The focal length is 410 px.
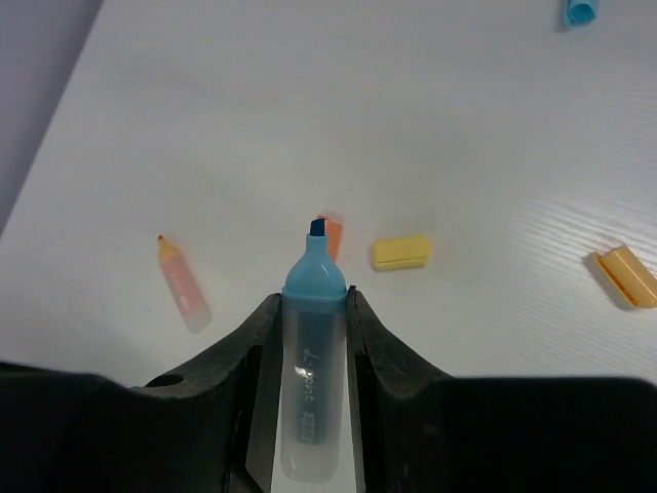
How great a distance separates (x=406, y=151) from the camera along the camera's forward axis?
1.065 ft

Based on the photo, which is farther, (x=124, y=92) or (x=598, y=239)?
(x=124, y=92)

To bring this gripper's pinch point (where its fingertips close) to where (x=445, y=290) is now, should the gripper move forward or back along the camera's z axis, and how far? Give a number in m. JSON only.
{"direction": "forward", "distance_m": 0.147}

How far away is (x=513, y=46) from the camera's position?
1.012ft

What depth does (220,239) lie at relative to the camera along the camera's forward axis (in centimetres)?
37.3

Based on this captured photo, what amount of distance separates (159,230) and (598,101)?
38.6cm

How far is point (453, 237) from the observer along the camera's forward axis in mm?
301

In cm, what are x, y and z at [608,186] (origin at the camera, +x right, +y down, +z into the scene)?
(18.7, -4.2, 27.1)

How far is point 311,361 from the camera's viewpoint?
5.56 inches

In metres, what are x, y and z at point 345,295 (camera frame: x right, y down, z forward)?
(0.005, 0.016, 0.139)

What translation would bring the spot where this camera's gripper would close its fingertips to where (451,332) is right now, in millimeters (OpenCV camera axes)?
(92, 40, 141)

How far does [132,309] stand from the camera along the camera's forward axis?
39.5cm

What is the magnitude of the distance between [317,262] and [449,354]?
0.189 metres

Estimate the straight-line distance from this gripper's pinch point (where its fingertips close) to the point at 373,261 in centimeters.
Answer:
17.4

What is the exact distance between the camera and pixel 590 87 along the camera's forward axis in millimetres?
285

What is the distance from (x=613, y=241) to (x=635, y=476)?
28.7cm

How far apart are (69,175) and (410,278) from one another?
0.406 meters

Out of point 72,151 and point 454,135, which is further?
point 72,151

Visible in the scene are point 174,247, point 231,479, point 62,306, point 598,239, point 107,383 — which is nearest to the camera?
point 107,383

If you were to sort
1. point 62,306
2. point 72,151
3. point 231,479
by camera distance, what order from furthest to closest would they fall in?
point 72,151 → point 62,306 → point 231,479

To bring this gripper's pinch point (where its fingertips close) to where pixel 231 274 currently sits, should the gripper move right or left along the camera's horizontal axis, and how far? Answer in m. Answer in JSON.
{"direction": "left", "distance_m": 0.083}

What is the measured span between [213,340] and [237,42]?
0.962 ft

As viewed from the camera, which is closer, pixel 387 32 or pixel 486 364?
pixel 486 364

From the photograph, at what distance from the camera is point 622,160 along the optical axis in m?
0.270

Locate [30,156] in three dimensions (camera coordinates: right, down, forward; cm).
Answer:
(-38.4, -11.9, 51.3)

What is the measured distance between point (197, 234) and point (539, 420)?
380mm

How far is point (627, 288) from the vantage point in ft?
0.802
